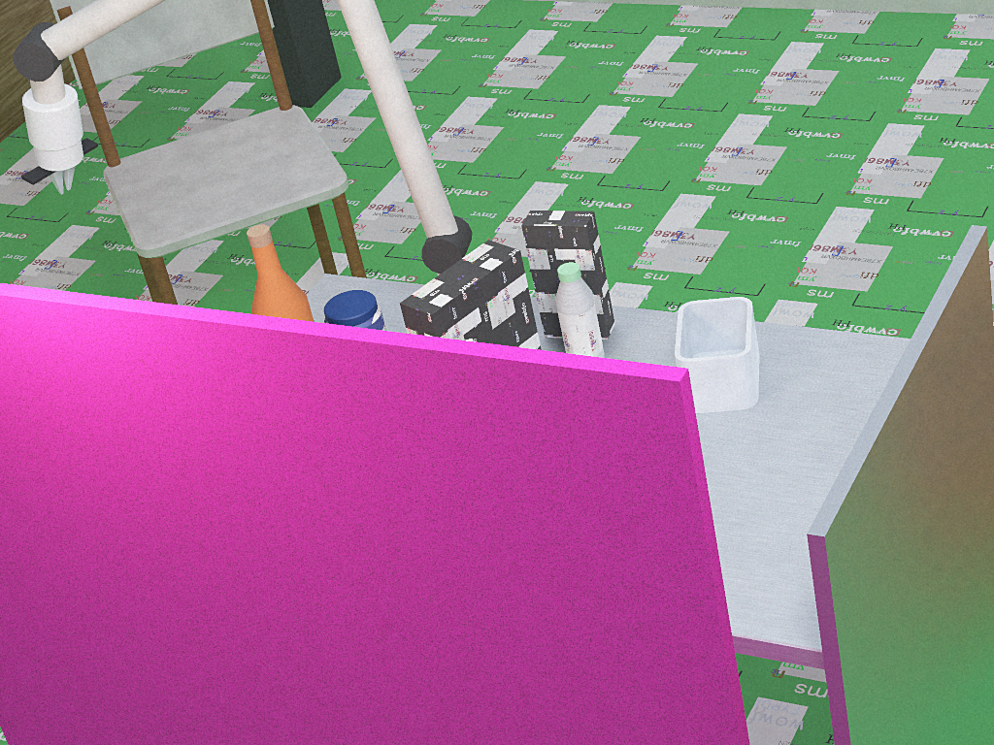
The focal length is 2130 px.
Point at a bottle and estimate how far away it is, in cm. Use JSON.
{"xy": [578, 313], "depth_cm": 283.8}
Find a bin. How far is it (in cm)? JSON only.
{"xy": [719, 338], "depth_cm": 284.6}
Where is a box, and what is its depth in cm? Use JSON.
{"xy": [559, 248], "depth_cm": 286.8}
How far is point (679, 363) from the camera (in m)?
2.721
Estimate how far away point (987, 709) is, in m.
2.961
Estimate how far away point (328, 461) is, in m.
2.103
